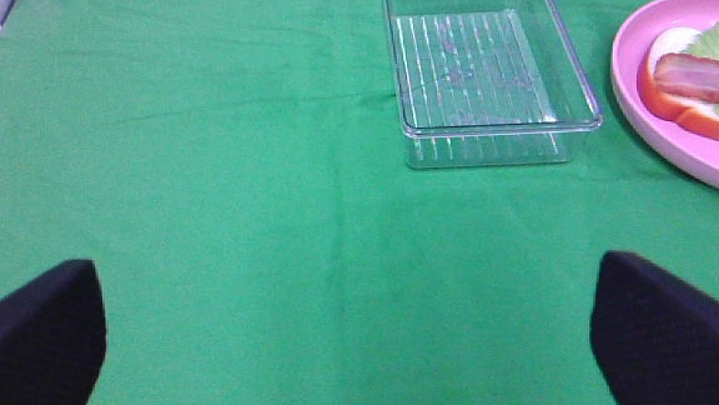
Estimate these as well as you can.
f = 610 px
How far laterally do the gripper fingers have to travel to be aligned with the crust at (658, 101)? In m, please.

It comes to 0.237 meters to the right.

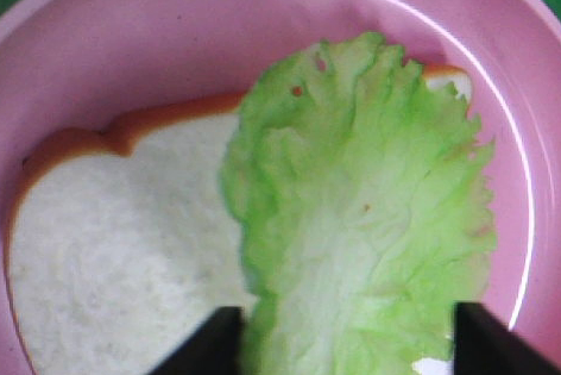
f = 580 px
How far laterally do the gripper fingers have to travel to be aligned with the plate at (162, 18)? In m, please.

It comes to 0.045 meters to the left.

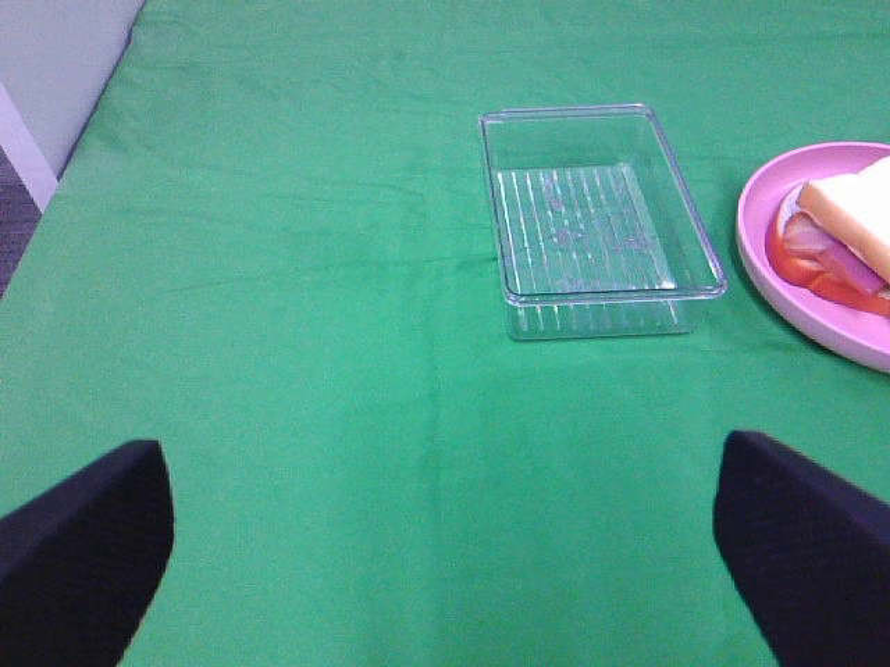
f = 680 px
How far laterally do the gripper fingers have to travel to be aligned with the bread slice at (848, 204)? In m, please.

It comes to 0.259 meters to the right.

